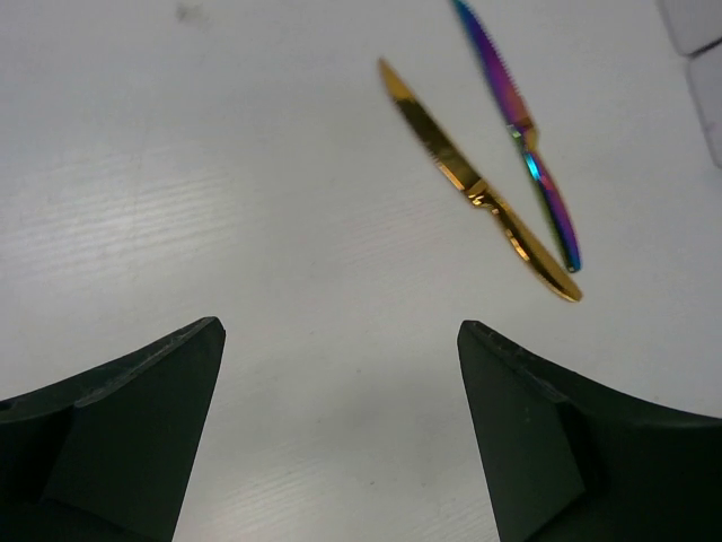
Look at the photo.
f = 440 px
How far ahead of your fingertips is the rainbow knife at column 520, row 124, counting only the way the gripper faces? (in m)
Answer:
0.201 m more.
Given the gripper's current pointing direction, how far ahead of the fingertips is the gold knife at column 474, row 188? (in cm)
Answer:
About 15.8 cm.
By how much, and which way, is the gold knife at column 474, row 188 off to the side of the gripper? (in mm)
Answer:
For the gold knife at column 474, row 188: 85 mm right.
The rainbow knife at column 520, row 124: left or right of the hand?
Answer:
The rainbow knife at column 520, row 124? right.
